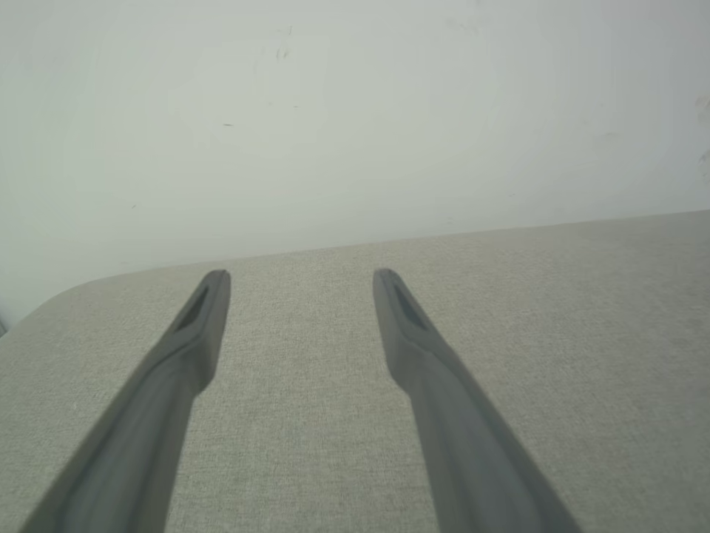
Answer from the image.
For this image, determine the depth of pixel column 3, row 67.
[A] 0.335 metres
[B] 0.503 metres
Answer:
B
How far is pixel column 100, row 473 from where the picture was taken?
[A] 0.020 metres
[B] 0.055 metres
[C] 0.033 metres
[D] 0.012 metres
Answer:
B
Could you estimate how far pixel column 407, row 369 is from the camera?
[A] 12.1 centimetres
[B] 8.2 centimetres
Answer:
B
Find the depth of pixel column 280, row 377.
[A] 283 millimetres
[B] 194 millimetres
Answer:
A
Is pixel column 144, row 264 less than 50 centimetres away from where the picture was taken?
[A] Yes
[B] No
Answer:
B
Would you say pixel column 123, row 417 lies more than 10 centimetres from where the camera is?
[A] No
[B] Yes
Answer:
A
